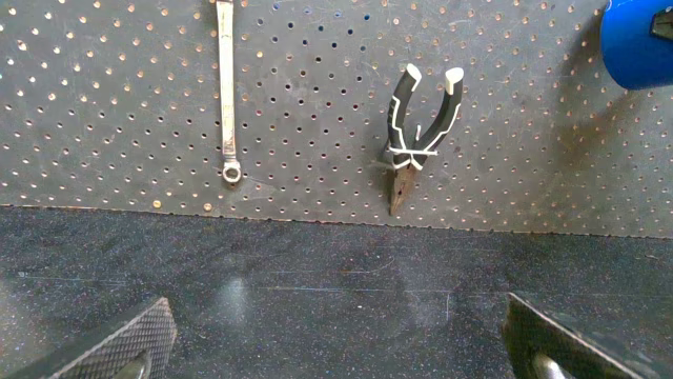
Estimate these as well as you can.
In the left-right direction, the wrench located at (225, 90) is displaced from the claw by 0.113 metres left.
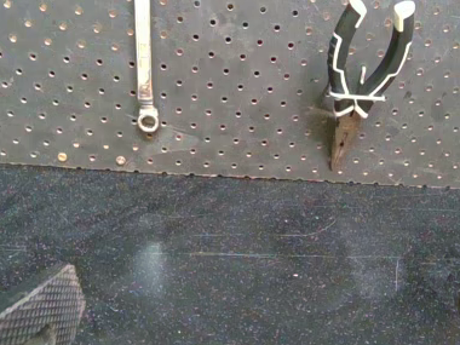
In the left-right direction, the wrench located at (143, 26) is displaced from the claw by 0.111 metres left.
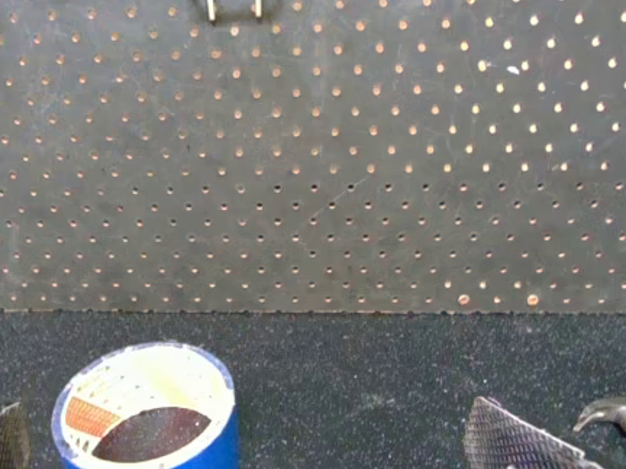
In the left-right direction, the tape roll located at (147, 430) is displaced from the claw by 0.063 metres left.
